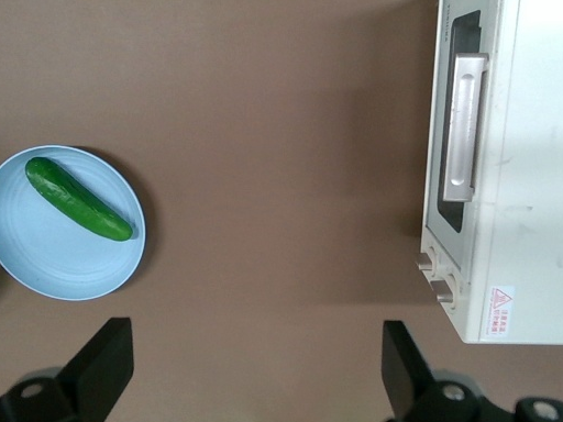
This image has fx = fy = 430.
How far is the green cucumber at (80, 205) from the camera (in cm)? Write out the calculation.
Real span ≈ 15.7 cm
Endpoints: (28, 161), (121, 240)
Apparent span = √((121 - 28)² + (240 - 161)²) = 122 px
Distance = focal length × real span / apparent span = 430 × 15.7 / 122 = 55.3 cm
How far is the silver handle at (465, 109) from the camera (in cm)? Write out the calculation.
Real span ≈ 13.2 cm
Endpoints: (456, 202), (471, 54)
Apparent span = √((471 - 456)² + (202 - 54)²) = 149 px
Distance = focal length × real span / apparent span = 430 × 13.2 / 149 = 38.1 cm
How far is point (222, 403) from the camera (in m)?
0.674
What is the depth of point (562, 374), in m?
0.658
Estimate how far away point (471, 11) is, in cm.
40.9
